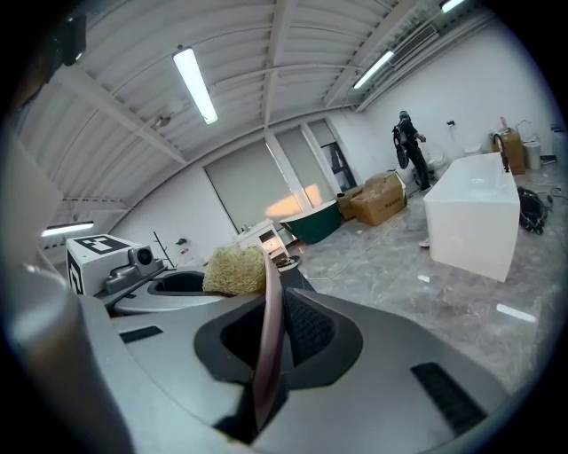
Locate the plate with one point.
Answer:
[269, 341]

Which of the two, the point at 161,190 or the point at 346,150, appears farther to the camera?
the point at 346,150

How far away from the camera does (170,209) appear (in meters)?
2.559

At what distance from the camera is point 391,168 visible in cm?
336.3

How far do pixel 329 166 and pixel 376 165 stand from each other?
5.398 ft

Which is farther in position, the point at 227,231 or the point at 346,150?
the point at 346,150

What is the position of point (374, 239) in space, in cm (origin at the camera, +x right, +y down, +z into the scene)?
(127.1, 21.7, 166.1)

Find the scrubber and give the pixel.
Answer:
[234,269]

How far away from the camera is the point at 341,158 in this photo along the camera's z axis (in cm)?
354.7

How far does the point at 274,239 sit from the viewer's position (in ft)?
8.325

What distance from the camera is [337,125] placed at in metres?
3.156

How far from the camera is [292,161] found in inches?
124.10

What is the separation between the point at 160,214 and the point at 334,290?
3755 millimetres

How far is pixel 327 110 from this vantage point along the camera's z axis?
307.8 centimetres

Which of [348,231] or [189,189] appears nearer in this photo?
[348,231]

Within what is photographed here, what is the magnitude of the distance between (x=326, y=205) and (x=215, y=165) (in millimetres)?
2677

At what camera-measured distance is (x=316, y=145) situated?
10.206ft

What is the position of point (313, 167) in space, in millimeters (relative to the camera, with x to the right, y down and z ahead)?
(769, -1473, 3260)

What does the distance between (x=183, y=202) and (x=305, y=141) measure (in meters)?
3.370
